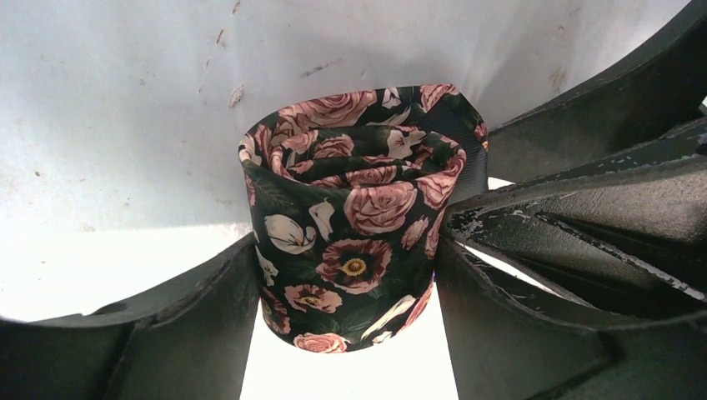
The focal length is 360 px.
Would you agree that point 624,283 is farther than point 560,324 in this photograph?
Yes

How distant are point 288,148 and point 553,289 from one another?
4.10 inches

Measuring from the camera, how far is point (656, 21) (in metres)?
0.179

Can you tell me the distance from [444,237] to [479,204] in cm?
2.0

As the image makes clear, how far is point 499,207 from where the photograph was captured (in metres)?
0.118

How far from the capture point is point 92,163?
5.02 inches

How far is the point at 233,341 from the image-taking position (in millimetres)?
106

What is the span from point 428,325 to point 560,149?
134 millimetres

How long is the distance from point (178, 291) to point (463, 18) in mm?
145

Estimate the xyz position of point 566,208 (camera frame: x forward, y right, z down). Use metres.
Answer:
(0.108, 0.064, 0.002)

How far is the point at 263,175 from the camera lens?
0.098m

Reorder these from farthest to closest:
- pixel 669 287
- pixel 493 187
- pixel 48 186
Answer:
pixel 493 187 → pixel 48 186 → pixel 669 287

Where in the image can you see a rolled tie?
[350, 225]

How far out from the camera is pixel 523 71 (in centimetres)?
16.8

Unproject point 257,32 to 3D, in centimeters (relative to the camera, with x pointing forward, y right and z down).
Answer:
(12.6, -3.5, -6.0)

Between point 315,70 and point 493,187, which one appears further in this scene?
point 493,187

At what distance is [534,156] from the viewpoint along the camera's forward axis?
161mm

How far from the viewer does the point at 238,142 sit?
0.462ft
